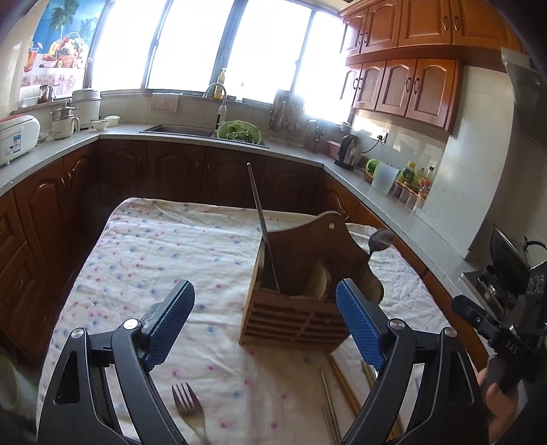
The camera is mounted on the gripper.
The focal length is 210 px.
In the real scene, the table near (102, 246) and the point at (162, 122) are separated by 147 cm, point to point.
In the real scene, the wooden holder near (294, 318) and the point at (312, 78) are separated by 203 cm, point to point.
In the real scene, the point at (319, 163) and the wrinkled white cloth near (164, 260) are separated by 113 cm, point to point.
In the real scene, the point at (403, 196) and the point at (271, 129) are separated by 101 cm, point to point.
